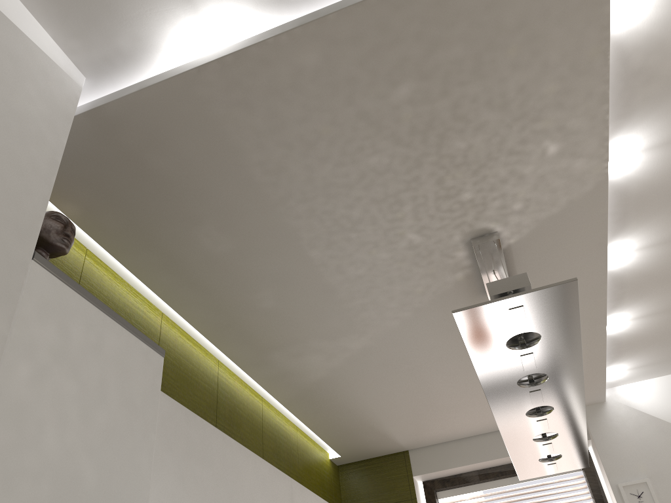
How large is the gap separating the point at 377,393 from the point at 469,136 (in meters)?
1.97

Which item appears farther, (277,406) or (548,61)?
(277,406)

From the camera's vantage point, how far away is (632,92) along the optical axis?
1.99 m

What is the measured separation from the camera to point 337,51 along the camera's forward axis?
1.67 meters

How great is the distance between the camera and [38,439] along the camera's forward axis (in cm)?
119

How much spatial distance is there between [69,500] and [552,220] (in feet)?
6.38

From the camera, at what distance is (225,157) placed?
6.35 feet

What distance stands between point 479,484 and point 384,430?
0.86 m

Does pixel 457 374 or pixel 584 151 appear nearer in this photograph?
pixel 584 151

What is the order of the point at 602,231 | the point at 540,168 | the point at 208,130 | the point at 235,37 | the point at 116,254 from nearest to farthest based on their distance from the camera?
the point at 235,37 → the point at 208,130 → the point at 540,168 → the point at 116,254 → the point at 602,231

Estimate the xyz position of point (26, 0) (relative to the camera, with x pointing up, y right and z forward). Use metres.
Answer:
(0.67, -0.83, 1.56)

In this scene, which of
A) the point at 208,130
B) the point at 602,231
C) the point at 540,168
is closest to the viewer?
the point at 208,130

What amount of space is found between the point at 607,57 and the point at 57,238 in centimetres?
179

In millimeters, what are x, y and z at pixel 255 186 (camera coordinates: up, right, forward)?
(228, -282, 2056)

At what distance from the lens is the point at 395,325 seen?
2.88 m

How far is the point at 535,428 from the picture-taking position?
227cm

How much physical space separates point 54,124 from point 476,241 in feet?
5.24

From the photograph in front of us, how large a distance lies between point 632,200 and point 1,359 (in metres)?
2.34

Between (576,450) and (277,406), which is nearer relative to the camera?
(576,450)

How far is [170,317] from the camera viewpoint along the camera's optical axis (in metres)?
2.72

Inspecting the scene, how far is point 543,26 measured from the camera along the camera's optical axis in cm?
167

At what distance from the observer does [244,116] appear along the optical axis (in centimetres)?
182

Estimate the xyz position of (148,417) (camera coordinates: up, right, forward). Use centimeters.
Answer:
(-45, -50, 157)
